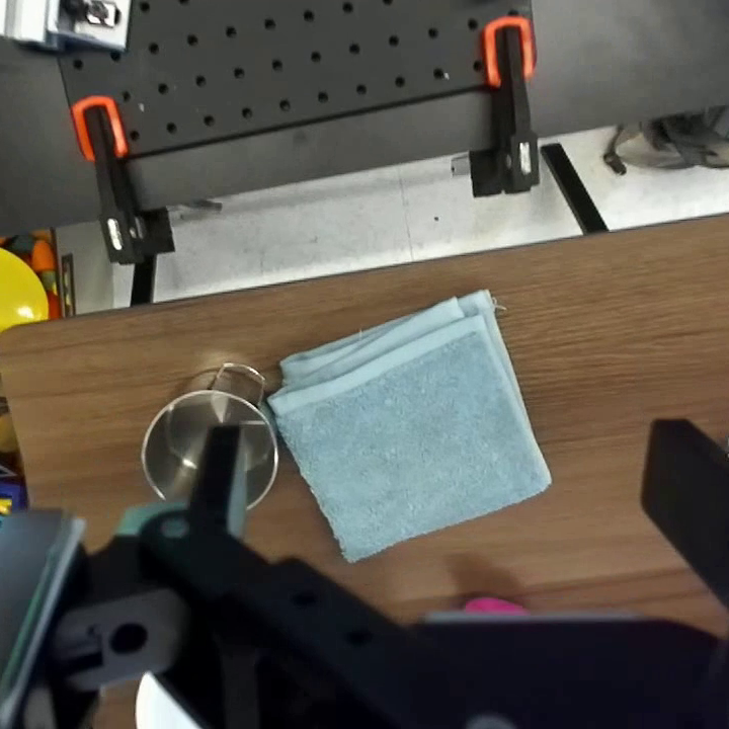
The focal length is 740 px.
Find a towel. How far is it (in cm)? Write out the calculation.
Location: (416, 436)
Opposite edges: (298, 468), (519, 389)
Size in pixels = sqrt((519 - 298)^2 + (468 - 389)^2) = 235 px
Real size: about 18.0 cm
Distance from the camera = focal length * real size / size in pixels = 740 * 18.0 / 235 = 56.7 cm
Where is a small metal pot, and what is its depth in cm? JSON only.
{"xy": [177, 439], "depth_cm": 59.1}
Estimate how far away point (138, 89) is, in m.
0.521
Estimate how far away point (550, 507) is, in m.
0.601
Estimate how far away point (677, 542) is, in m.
0.148
